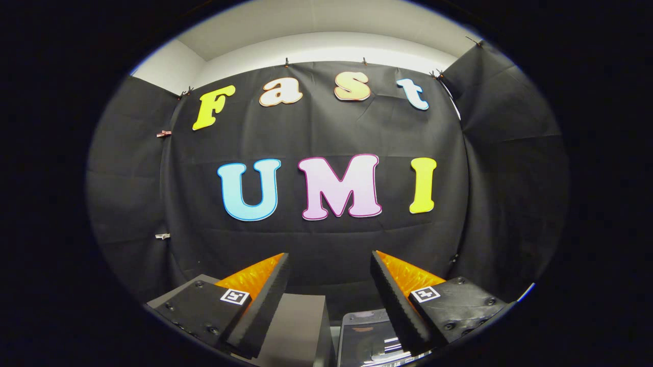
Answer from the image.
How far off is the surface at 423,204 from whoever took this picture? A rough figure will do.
From the lens, the surface at 423,204 is about 72 cm away.
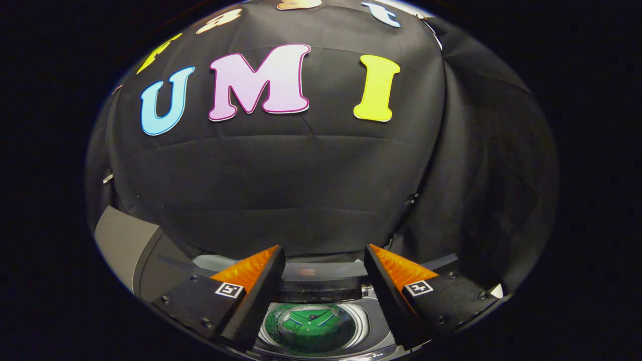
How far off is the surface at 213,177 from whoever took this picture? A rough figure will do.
From the lens, the surface at 213,177 is about 52 cm away.
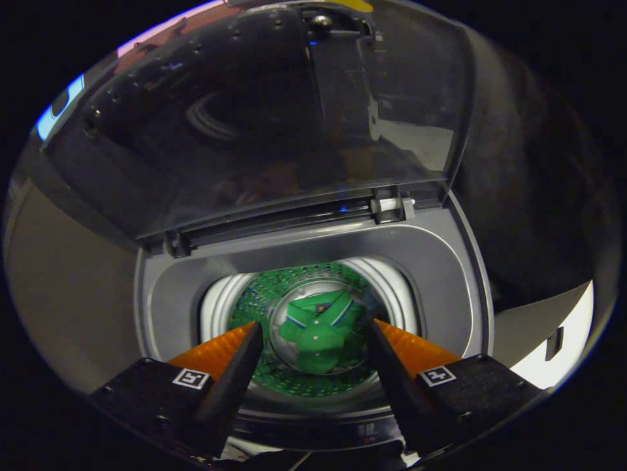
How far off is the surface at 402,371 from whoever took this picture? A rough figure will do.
From the lens, the surface at 402,371 is about 7 cm away.
